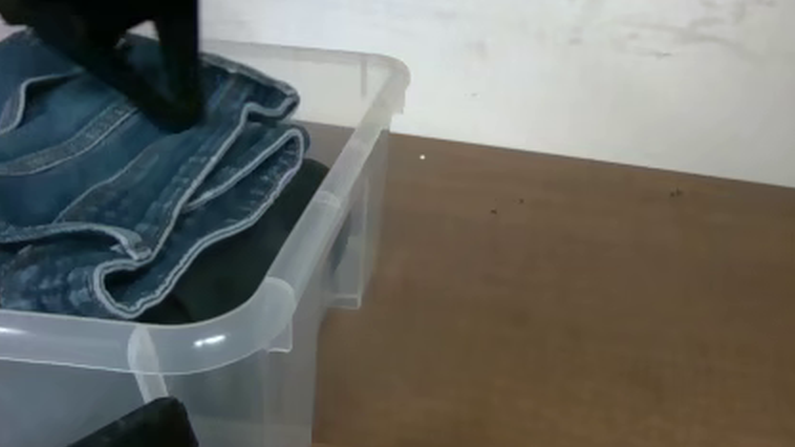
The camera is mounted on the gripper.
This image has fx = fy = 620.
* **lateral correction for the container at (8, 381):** left
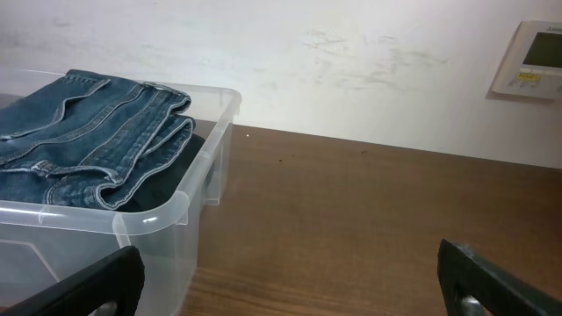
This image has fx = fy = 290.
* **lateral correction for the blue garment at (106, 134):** left
